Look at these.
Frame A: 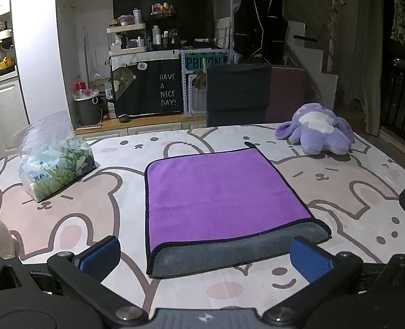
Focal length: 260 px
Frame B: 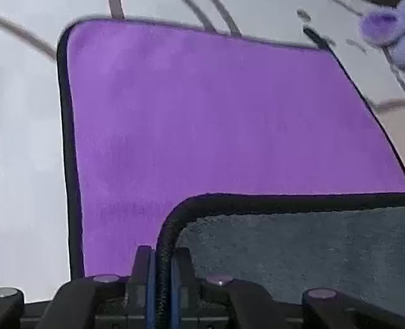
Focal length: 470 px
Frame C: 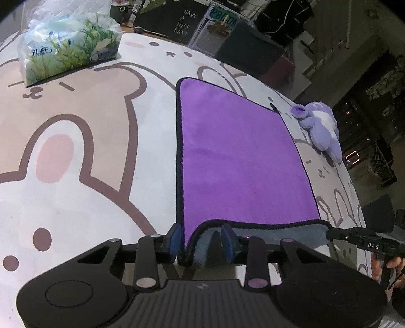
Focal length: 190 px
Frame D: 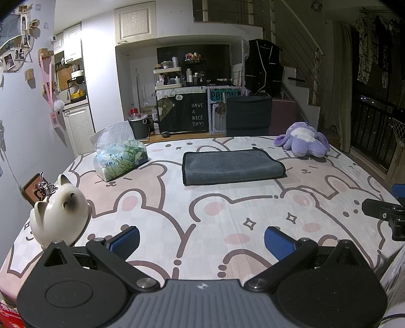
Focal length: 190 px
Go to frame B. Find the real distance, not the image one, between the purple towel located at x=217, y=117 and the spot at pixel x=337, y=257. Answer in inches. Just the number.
6.6

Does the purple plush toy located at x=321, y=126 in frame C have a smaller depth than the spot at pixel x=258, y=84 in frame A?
Yes

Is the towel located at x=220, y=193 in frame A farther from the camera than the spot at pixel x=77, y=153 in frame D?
No

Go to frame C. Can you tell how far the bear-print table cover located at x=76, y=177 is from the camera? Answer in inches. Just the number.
6.2

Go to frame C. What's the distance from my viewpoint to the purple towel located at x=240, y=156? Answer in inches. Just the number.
10.9

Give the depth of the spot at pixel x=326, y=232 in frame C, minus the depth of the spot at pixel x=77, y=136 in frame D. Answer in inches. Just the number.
-71.3

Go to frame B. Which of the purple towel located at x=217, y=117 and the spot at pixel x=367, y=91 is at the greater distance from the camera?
spot at pixel x=367, y=91

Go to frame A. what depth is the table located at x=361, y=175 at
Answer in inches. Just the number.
21.9

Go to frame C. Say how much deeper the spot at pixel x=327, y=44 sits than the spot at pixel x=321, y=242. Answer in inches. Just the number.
43.9

